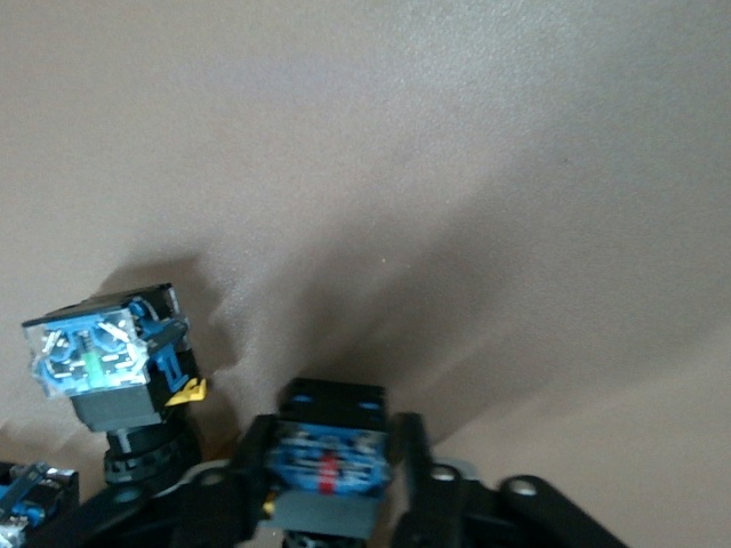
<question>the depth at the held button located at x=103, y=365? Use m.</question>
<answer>About 0.128 m.</answer>
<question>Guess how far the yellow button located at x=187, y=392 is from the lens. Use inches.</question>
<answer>About 5.6 in.</answer>
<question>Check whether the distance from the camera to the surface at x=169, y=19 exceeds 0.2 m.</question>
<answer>No.</answer>
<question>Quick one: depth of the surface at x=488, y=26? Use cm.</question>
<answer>About 12.7 cm.</answer>
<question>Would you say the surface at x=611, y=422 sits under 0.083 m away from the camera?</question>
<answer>No.</answer>
